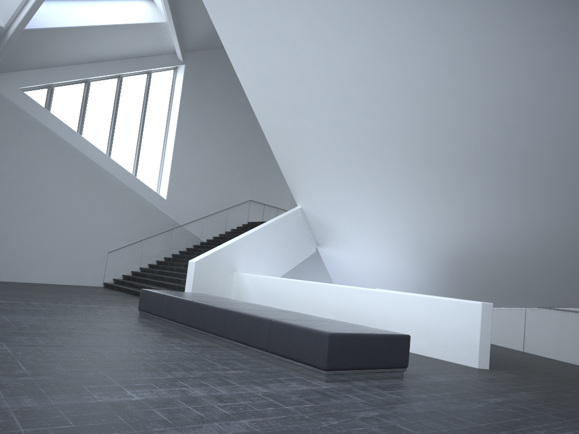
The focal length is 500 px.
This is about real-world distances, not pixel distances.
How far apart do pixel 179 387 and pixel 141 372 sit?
70 centimetres

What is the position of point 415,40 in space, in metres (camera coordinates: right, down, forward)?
(2.22, -3.10, 8.83)

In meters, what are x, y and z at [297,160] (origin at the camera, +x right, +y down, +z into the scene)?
(0.24, -1.80, 15.87)

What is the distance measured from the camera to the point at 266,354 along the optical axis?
21.9 feet

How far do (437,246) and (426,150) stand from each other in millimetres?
3385

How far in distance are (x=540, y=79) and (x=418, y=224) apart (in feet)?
19.7

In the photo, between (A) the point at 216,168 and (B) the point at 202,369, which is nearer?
(B) the point at 202,369

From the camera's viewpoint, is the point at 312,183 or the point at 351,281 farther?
the point at 351,281

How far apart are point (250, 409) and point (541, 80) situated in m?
6.43

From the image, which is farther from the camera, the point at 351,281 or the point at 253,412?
the point at 351,281

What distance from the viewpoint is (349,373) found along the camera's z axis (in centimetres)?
599

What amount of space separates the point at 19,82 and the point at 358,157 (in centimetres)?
1111

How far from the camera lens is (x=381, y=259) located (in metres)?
16.4

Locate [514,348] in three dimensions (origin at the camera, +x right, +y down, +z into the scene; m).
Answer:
(5.51, 3.24, 12.30)

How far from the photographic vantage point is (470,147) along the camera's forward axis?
9.68 m

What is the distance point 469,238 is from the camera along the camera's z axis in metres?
11.8

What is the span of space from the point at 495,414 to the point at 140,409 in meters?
3.53

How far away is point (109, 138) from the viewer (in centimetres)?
1918

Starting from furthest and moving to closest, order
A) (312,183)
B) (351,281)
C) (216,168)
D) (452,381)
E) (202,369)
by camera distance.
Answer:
(216,168), (351,281), (312,183), (452,381), (202,369)

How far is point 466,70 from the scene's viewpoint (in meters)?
8.45

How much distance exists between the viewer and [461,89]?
8.83 meters

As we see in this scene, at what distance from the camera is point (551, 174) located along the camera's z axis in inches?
341

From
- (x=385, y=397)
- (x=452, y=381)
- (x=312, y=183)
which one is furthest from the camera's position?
(x=312, y=183)
